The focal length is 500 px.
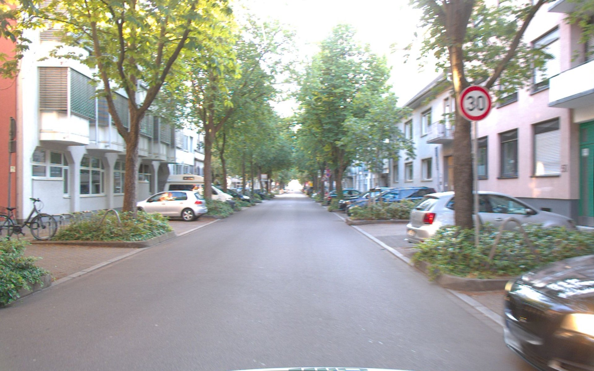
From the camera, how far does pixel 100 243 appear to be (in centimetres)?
1361

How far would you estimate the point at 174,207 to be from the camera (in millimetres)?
25123

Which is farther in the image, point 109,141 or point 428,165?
point 428,165

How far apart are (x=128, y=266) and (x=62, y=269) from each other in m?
1.28

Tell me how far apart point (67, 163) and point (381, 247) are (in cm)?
1754

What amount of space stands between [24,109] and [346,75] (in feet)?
62.3

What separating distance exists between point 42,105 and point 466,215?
18.6 metres

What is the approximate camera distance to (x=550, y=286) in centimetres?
398

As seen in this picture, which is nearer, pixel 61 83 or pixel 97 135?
pixel 61 83

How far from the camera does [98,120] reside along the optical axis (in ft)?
78.1

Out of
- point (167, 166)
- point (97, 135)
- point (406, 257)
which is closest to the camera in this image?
point (406, 257)

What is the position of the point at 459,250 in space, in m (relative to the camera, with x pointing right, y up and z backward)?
(2.65, -1.09, -8.38)

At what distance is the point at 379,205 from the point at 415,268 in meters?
14.0

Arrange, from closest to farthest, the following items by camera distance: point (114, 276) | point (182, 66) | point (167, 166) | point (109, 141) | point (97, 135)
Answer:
point (114, 276), point (182, 66), point (97, 135), point (109, 141), point (167, 166)

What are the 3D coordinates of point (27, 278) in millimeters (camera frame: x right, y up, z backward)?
(-4321, -1436, -7866)

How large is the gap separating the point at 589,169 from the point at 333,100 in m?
20.3

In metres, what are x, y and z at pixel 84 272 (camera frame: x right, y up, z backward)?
(-4.31, -1.69, -9.89)

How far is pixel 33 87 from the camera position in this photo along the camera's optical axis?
20475 millimetres

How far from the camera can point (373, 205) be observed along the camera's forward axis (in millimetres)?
22153

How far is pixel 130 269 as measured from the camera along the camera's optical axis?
32.9 ft

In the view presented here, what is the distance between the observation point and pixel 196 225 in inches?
882

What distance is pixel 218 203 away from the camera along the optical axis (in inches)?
1210

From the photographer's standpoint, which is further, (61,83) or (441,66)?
(61,83)
